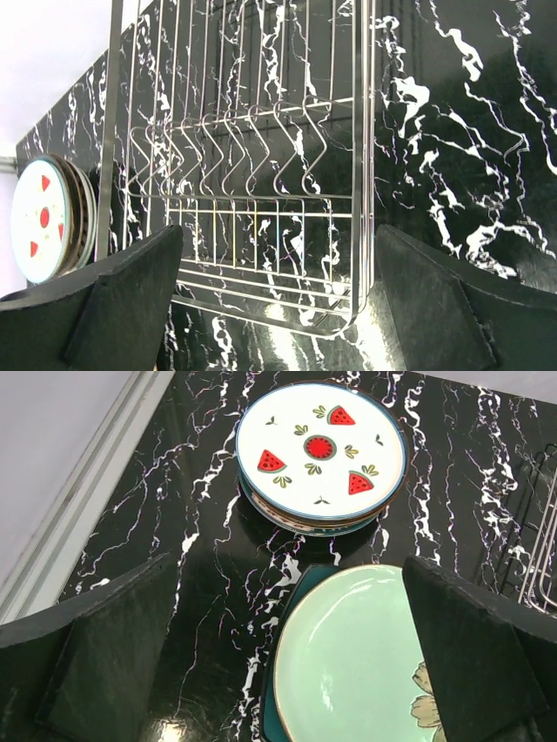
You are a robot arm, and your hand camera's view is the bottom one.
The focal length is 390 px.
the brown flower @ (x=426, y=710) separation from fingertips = 27.3 cm
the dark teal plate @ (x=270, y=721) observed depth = 33.0 cm
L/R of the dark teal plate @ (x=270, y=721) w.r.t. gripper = left
